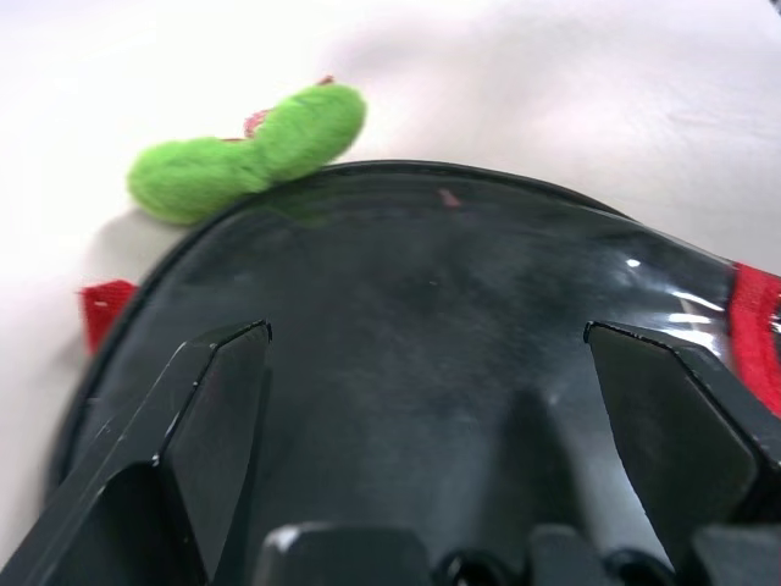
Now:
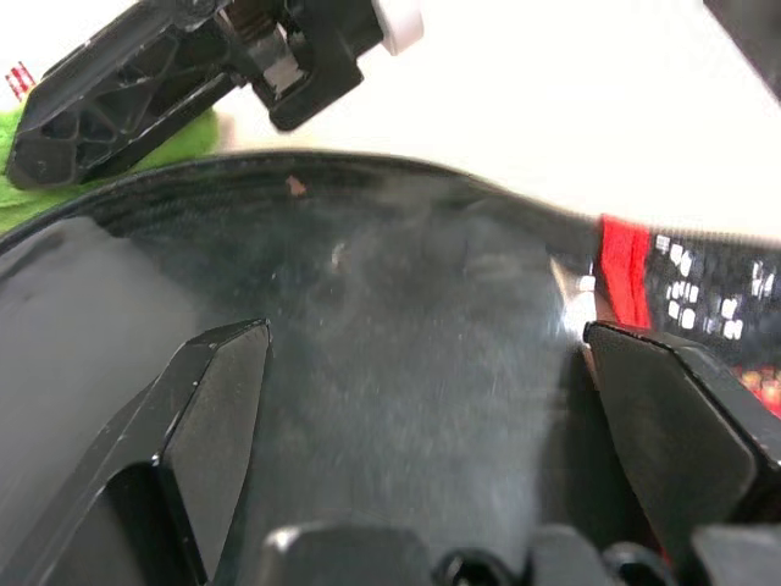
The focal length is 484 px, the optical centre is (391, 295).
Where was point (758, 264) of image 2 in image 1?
out of view
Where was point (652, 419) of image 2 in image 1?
on the gripper
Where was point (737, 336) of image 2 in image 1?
out of view
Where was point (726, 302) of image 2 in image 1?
out of view
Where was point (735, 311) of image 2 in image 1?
out of view
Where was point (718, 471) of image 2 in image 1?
on the gripper
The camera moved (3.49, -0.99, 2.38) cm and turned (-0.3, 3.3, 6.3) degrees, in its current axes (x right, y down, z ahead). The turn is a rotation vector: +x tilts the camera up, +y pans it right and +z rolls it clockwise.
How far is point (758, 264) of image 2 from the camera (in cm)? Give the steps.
Same point in image 1: out of view, so can't triangulate
Depth by eye ≈ 11.3 cm
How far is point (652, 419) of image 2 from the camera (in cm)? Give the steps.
Same point in image 1: it moves with the camera, so can't triangulate
Depth by eye ≈ 7.7 cm
